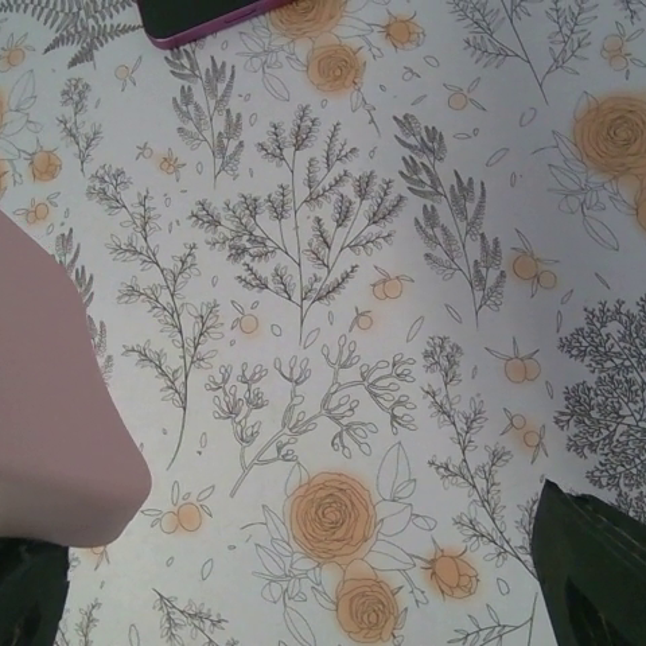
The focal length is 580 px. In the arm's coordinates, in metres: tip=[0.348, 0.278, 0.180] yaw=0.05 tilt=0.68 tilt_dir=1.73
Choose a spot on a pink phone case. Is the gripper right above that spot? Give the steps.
Pink phone case: at (206, 30)
Where the gripper would land: (350, 489)
Error right in the picture ≈ -0.070 m
Error up in the picture ≈ 0.236 m
Picture right, in the arm's axes = (cos(yaw), sin(yaw)) = (cos(0.05), sin(0.05)) = (0.999, 0.050)
Picture up, in the arm's axes = (-sin(yaw), cos(yaw)) = (-0.050, 0.999)
Move = error right × picture right + error up × picture up = -0.070 × (0.999, 0.050) + 0.236 × (-0.050, 0.999) = (-0.082, 0.232) m
New position = tip + move = (0.348, 0.278) + (-0.082, 0.232) = (0.266, 0.510) m
Distance to move = √((-0.082)² + 0.232²) = 0.246 m
Lined up (within 0.02 m)? 0.246 ≥ 0.02, so no
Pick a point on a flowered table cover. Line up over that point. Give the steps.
Flowered table cover: at (452, 234)
Where the gripper would land: (350, 489)
Error right in the picture ≈ 0.051 m
Error up in the picture ≈ 0.115 m
Picture right, in the arm's axes = (cos(yaw), sin(yaw)) = (cos(0.05), sin(0.05)) = (0.999, 0.050)
Picture up, in the arm's axes = (-sin(yaw), cos(yaw)) = (-0.050, 0.999)
Move = error right × picture right + error up × picture up = 0.051 × (0.999, 0.050) + 0.115 × (-0.050, 0.999) = (0.045, 0.117) m
New position = tip + move = (0.348, 0.278) + (0.045, 0.117) = (0.393, 0.395) m
Distance to move = √(0.045² + 0.117²) = 0.125 m
Lined up already (within 0.02 m)? 0.125 ≥ 0.02, so no
